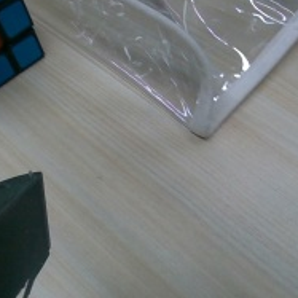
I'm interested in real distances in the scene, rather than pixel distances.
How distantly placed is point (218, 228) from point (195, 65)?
0.094 meters

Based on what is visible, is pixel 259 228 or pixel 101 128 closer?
pixel 259 228

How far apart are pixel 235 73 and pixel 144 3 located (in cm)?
8.1

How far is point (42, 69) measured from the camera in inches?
7.85

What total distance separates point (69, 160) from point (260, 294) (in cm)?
10.2

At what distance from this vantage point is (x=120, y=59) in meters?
0.199

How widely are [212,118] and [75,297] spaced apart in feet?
0.331

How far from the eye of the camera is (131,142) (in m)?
0.168

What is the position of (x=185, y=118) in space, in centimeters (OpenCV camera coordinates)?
(1.9, -1.5, 17.3)

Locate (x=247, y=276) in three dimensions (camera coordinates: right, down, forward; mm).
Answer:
(39, 50, 131)

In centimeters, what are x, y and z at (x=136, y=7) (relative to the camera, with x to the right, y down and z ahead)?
(-0.8, -9.0, 22.3)

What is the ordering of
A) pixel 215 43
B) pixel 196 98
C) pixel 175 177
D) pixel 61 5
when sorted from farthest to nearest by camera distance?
pixel 61 5
pixel 215 43
pixel 196 98
pixel 175 177

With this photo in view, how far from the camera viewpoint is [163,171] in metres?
0.159

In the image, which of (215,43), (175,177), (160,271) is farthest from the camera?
(215,43)

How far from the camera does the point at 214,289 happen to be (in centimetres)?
12.9

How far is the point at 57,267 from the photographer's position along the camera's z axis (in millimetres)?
140

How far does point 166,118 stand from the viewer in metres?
0.174

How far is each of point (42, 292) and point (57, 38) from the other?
0.471ft

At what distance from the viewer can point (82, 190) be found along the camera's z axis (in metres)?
0.157

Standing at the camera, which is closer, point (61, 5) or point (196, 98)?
point (196, 98)

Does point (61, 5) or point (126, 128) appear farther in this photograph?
point (61, 5)

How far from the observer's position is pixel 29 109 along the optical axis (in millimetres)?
185
